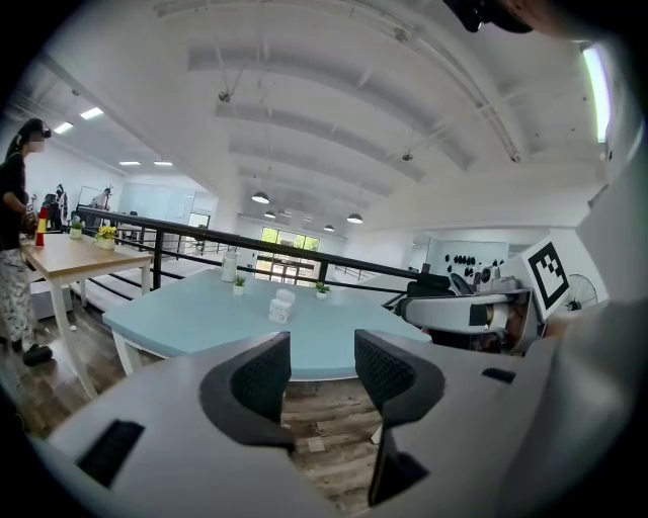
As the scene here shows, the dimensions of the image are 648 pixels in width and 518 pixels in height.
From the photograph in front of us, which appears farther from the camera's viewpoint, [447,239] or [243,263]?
[243,263]

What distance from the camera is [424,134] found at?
6.896 feet

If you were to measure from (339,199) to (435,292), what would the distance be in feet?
18.119

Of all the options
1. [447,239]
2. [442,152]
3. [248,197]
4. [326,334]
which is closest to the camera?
[326,334]

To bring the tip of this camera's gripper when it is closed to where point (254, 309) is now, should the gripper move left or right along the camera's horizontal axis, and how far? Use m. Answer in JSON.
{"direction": "left", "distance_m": 0.289}

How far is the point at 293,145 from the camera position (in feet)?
11.731

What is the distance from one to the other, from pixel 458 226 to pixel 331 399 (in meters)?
4.132

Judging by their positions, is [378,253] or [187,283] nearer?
[187,283]

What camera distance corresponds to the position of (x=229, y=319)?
0.441 m

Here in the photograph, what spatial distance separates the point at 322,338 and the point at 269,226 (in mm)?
7316

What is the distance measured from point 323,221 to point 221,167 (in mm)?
4625

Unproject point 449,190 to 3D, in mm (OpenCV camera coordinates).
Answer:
(3210, -1782, 3112)

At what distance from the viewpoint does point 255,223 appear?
6.999m

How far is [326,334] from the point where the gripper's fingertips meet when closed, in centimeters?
44.9

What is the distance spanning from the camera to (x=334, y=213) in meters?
6.881

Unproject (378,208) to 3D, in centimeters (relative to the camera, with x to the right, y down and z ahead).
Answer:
(213.3, -202.0, 573.9)

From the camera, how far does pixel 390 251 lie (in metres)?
5.166

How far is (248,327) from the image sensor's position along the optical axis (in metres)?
0.433

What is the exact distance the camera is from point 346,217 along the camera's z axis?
6.935 m

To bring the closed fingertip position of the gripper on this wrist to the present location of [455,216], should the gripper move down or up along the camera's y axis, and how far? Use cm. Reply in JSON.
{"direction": "up", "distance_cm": 112.1}

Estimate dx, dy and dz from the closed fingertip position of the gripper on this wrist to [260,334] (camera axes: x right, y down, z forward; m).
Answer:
(-0.201, 0.173, 0.307)

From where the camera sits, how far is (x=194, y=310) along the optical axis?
41.3 cm

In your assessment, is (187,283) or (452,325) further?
(187,283)

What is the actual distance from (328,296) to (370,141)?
12.640 ft

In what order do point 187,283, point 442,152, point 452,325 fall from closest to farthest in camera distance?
point 452,325 < point 187,283 < point 442,152

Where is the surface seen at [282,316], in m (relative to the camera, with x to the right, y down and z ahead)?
(-0.142, 0.195, 0.498)

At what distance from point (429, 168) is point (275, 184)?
530.5 cm
